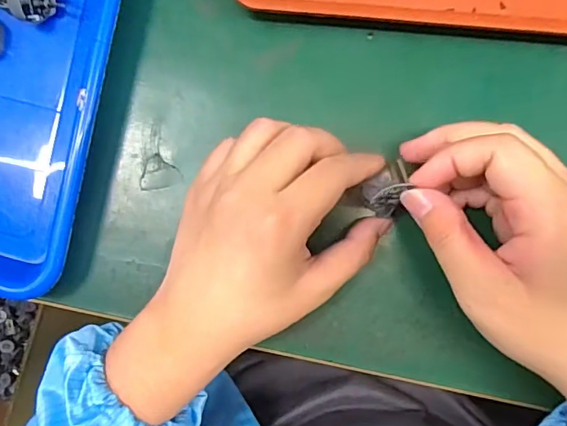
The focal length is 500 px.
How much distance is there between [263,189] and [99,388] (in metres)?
0.144

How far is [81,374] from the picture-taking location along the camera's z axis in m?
0.266

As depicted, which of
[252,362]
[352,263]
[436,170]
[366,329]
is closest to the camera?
[436,170]

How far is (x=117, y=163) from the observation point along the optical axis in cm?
32.1

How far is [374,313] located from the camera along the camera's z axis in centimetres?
31.3

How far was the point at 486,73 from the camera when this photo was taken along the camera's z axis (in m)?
0.316

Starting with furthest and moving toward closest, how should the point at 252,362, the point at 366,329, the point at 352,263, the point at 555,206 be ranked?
the point at 252,362, the point at 366,329, the point at 352,263, the point at 555,206

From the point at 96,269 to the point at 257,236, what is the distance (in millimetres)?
141

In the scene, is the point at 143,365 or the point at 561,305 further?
the point at 143,365

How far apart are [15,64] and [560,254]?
1.086 feet

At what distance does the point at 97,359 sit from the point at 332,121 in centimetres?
20.6

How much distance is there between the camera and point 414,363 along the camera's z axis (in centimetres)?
31.5

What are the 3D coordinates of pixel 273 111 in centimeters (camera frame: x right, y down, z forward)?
(-0.7, -6.4, 32.6)

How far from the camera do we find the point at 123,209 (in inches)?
12.54

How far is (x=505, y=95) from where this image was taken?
1.042 ft

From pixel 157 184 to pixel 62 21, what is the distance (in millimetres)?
120

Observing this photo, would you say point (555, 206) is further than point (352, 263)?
No

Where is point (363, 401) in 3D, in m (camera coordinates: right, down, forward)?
(0.060, 0.143, 0.372)

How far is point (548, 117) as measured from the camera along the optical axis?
0.316 metres

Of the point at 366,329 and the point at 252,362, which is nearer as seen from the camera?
the point at 366,329

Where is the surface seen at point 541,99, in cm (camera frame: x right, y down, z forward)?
(14.9, -6.4, 31.5)

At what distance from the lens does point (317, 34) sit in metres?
0.320

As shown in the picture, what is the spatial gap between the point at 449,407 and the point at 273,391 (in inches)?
5.29
